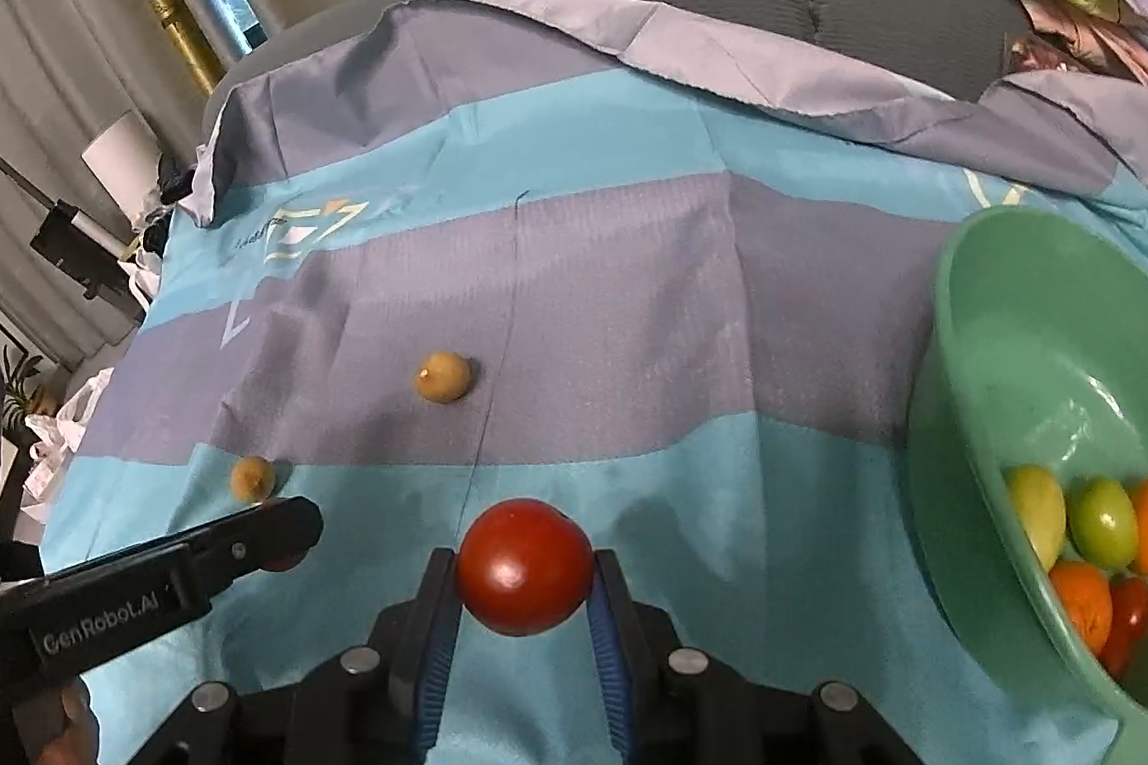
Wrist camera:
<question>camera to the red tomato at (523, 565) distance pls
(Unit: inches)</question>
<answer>4.1 inches.</answer>
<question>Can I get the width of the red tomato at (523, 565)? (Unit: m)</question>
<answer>0.031 meters.</answer>
